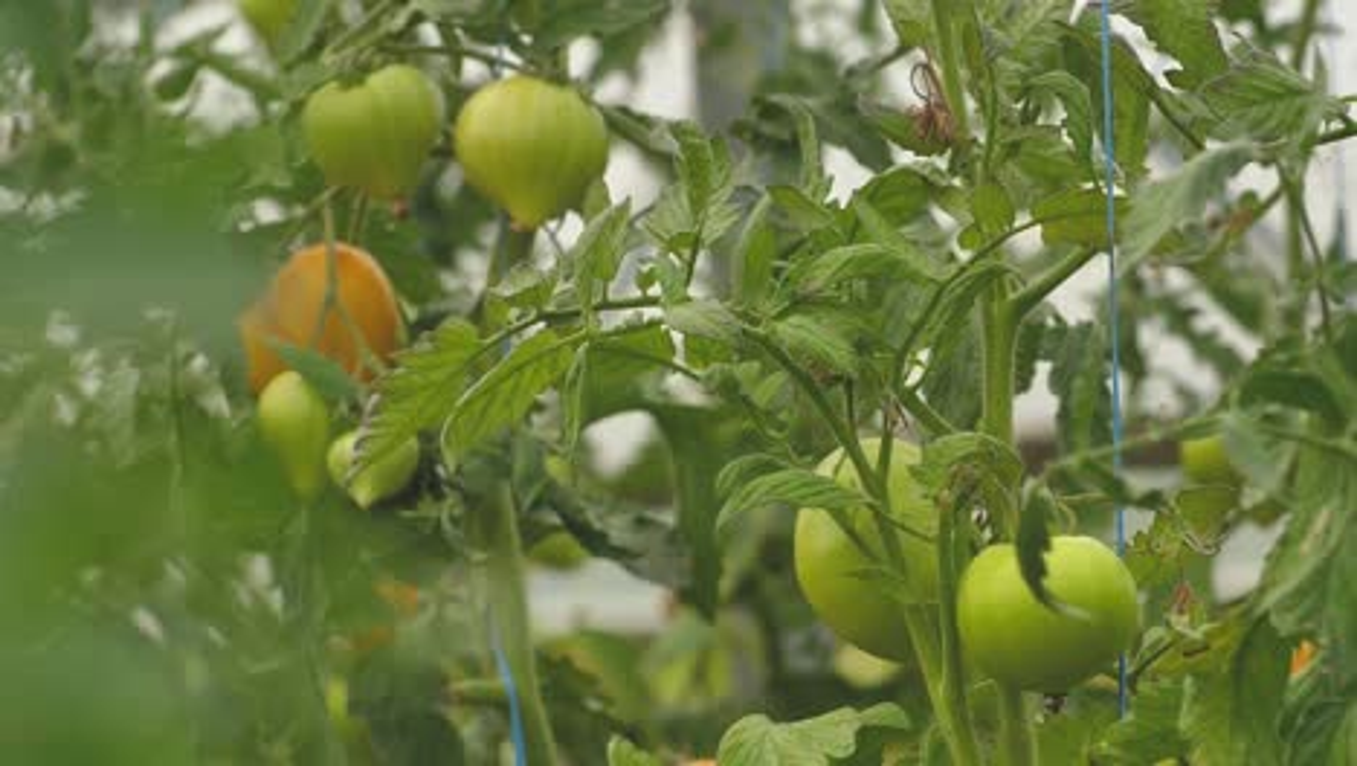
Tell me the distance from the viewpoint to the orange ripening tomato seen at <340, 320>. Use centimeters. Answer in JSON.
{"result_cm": 169.5}
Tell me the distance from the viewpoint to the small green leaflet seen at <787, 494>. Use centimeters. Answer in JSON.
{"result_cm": 113.2}
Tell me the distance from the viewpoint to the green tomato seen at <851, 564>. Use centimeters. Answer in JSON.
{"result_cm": 122.0}
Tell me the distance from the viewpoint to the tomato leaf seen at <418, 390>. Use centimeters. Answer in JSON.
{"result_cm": 122.6}
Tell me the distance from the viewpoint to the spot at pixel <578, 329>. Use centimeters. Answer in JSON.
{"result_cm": 123.3}
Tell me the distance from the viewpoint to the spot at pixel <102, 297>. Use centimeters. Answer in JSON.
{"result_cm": 73.4}
